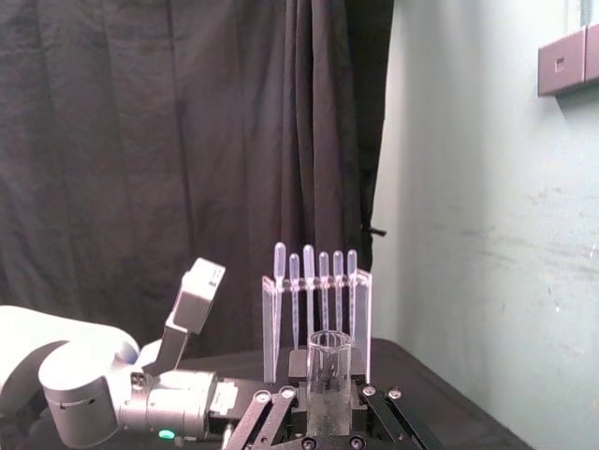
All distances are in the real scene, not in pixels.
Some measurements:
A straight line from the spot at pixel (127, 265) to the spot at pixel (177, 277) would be 16.2 cm long.
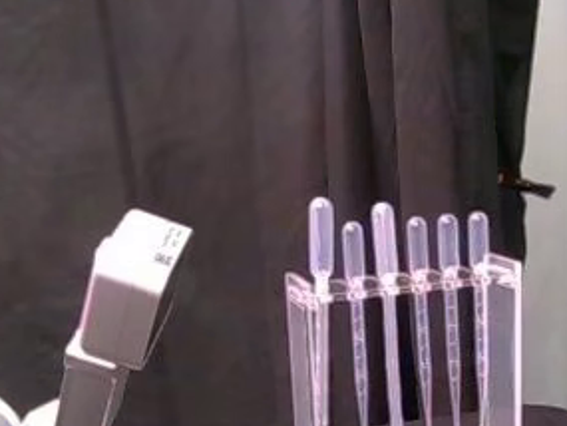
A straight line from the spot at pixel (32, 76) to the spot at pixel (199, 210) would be 30.5 cm long.
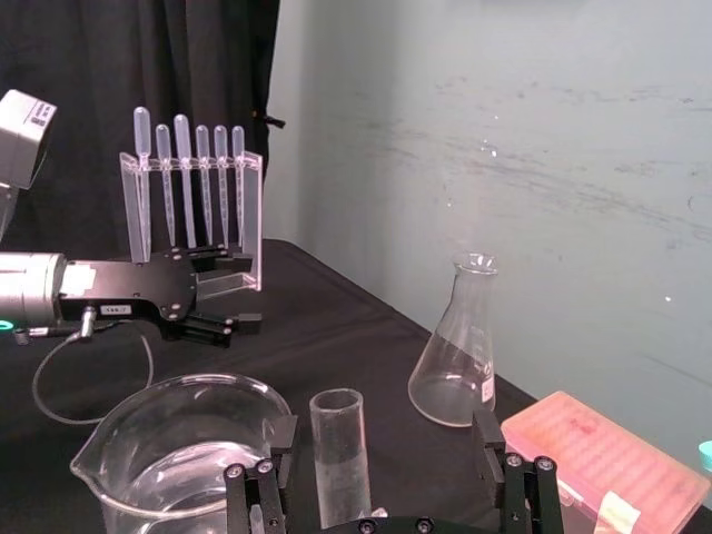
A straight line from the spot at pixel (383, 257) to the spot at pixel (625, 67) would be 64.9 cm long.
